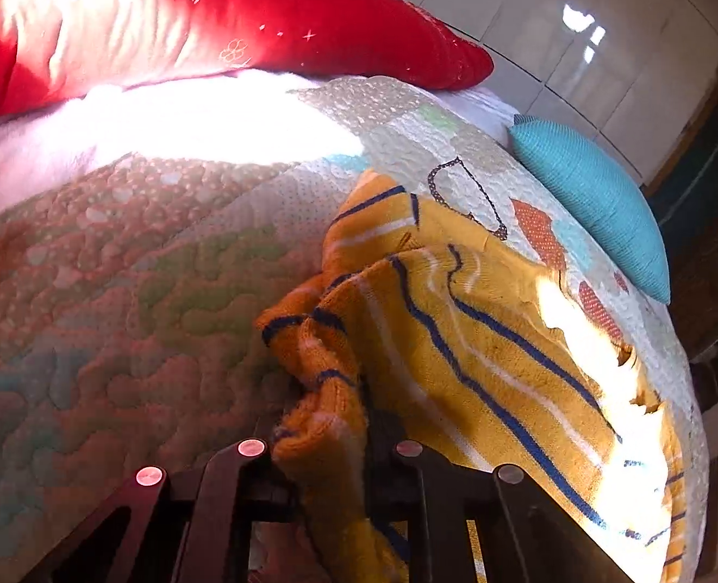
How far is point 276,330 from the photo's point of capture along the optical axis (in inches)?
4.54

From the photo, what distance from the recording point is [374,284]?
0.387 feet

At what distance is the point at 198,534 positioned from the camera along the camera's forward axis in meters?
0.04

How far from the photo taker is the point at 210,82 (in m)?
0.25

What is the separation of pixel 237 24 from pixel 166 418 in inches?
14.37

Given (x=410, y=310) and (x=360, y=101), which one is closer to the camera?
(x=410, y=310)

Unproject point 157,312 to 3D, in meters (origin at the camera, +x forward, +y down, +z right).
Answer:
(0.110, 0.008, -0.076)

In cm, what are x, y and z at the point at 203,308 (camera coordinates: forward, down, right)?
(12.1, 0.7, -6.1)

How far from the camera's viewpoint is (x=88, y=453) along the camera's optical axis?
0.224 ft

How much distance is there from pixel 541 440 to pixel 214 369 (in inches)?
5.32

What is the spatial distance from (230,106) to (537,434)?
295mm

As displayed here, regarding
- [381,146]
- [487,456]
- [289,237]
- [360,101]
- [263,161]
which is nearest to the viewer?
[487,456]

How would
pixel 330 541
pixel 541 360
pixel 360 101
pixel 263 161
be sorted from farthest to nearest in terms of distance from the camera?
pixel 360 101 > pixel 263 161 > pixel 541 360 > pixel 330 541

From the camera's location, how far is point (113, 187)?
0.435 feet

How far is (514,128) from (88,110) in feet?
1.77

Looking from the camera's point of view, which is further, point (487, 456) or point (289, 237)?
point (289, 237)

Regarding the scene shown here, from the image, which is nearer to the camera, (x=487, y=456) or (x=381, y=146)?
(x=487, y=456)

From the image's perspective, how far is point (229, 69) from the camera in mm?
282

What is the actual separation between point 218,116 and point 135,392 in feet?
0.68

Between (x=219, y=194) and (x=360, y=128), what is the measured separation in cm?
17.5

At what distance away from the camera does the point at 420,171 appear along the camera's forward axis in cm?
28.8

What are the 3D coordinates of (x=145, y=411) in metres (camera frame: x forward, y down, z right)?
(0.087, 0.039, -0.069)

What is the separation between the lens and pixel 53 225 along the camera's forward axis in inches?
4.07
